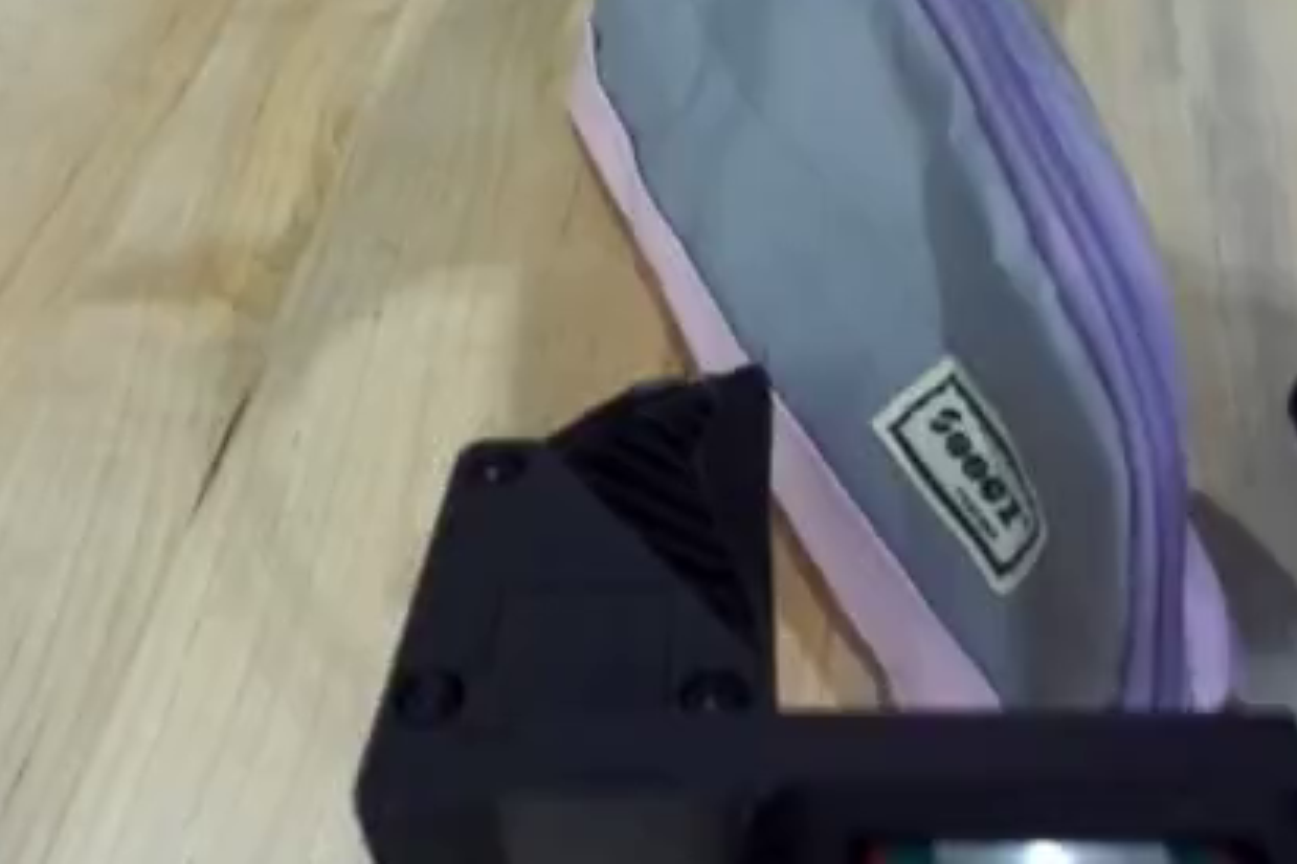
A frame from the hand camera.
[request] What's the grasp width for the small pale label?
(A) 0.017 meters
(B) 0.077 meters
(C) 0.036 meters
(D) 0.164 meters
[reply] (A)
[request] From the image, estimate how long the small pale label really is.
(A) 0.017 meters
(B) 0.037 meters
[reply] (B)
